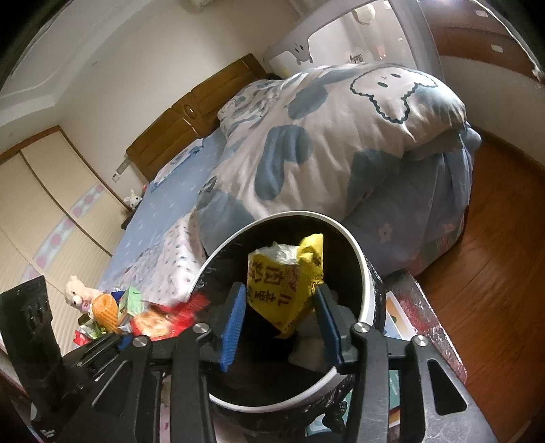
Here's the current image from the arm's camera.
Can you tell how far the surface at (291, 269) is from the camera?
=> Along the camera's viewing axis, the surface at (291, 269) is 111 millimeters out.
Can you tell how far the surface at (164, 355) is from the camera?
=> Along the camera's viewing axis, the surface at (164, 355) is 63 millimeters out.
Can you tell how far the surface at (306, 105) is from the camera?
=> Along the camera's viewing axis, the surface at (306, 105) is 351 millimeters out.
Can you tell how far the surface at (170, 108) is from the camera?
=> Along the camera's viewing axis, the surface at (170, 108) is 1748 millimeters out.
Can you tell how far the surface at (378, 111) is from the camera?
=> Along the camera's viewing axis, the surface at (378, 111) is 250 millimeters out.
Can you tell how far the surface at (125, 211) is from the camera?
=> Along the camera's viewing axis, the surface at (125, 211) is 2262 millimeters out.
